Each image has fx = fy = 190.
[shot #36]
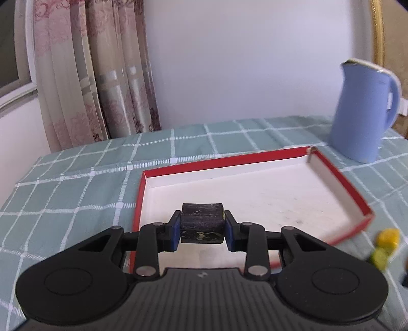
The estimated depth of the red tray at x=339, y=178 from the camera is 25.5 cm.
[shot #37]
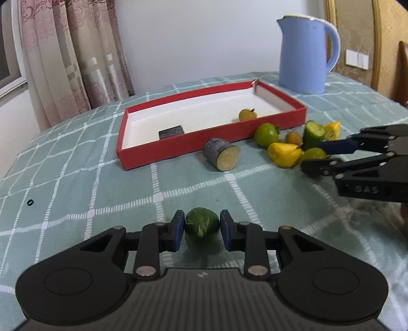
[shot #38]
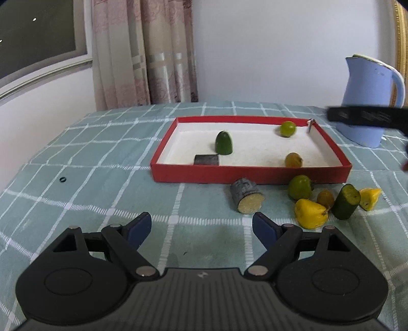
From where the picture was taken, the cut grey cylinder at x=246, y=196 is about 21.1 cm away.
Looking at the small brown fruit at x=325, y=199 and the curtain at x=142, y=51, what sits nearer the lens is the small brown fruit.
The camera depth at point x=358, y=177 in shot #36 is 29.7 cm.
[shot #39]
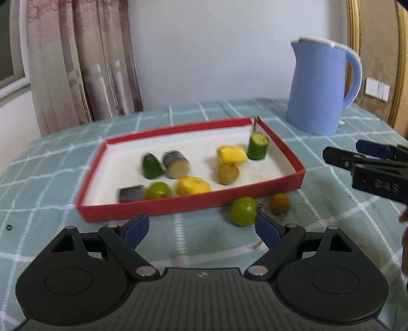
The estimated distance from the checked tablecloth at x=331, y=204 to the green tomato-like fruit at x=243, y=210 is 14.4 cm.
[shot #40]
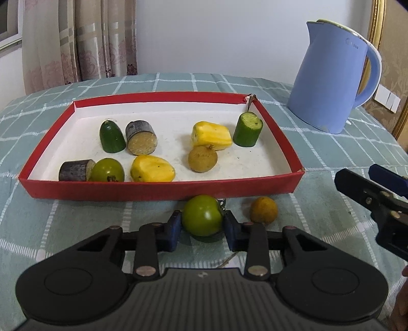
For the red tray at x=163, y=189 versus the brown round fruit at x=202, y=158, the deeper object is the brown round fruit.
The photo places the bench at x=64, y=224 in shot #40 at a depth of 14.8 cm.
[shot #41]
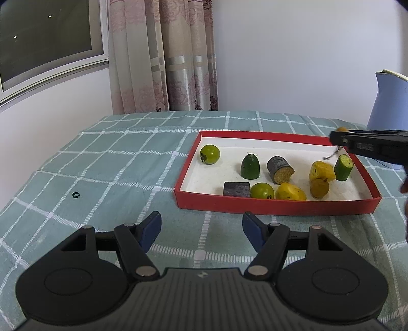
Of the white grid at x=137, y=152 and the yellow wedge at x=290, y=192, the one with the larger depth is the white grid.
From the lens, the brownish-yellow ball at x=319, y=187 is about 24.5 cm away.
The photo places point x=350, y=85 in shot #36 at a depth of 29.8 cm.
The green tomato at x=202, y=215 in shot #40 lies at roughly 13.0 cm from the camera.
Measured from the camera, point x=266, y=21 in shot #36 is 79.9 cm away.
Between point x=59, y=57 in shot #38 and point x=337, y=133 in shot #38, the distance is 113.5 cm.
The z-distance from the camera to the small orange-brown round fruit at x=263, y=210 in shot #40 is 16.3 cm.
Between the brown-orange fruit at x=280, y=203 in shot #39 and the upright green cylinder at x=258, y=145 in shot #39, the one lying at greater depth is the upright green cylinder.
